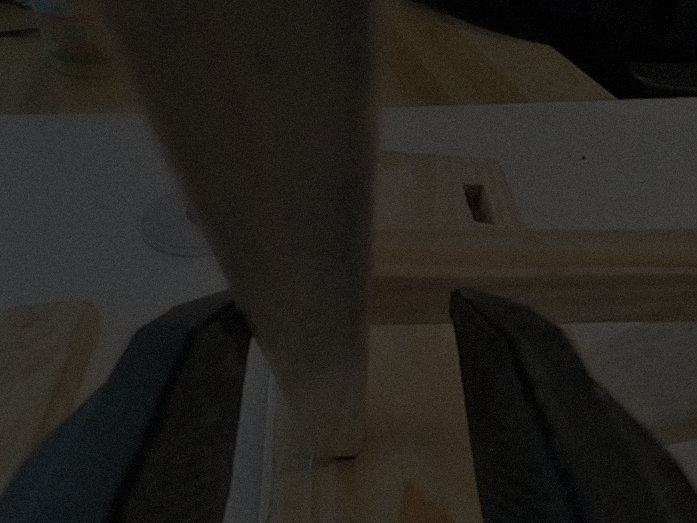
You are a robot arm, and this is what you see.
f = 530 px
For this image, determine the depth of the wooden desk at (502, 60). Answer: 20.9 inches.
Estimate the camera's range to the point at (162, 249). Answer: 11.0 inches.
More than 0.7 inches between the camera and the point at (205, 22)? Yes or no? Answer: Yes.
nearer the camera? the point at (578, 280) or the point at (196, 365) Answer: The point at (196, 365).
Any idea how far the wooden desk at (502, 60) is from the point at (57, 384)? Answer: 19.2 inches.
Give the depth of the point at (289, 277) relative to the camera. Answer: 2.9 inches.
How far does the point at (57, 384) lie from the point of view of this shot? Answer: 8.1 inches.
